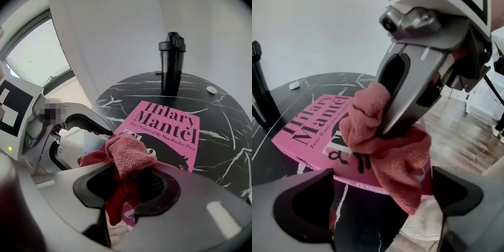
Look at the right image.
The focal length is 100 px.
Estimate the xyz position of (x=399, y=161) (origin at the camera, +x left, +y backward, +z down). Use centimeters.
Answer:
(-2.2, -9.8, 3.8)

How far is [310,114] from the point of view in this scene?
166mm

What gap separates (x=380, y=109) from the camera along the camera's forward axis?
0.111 m

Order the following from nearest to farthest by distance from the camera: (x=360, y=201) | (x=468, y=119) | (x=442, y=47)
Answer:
(x=442, y=47), (x=360, y=201), (x=468, y=119)

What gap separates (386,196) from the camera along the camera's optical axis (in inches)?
4.24

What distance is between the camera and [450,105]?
1745 millimetres

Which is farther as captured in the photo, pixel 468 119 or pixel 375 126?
pixel 468 119

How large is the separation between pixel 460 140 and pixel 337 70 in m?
1.715

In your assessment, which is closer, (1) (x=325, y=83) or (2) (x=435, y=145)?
(1) (x=325, y=83)

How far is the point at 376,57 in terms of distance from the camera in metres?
1.016

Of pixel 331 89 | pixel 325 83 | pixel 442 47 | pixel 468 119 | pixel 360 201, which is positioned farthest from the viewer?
pixel 468 119

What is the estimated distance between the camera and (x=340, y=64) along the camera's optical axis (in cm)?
81.6

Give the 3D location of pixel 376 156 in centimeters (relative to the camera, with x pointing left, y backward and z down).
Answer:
(0.2, -11.6, 3.7)

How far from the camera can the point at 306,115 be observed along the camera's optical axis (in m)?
0.163

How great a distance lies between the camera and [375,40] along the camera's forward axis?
2.856 ft

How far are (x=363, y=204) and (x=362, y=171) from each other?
48mm

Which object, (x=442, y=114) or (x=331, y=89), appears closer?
(x=331, y=89)

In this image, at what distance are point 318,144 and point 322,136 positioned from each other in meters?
0.015

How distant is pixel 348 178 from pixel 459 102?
268.0cm

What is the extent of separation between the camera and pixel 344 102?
19.5cm

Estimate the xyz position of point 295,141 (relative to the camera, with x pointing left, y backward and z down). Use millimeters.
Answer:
(121, -120, 24)

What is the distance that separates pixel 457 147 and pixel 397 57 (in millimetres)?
1394

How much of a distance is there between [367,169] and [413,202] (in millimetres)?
62
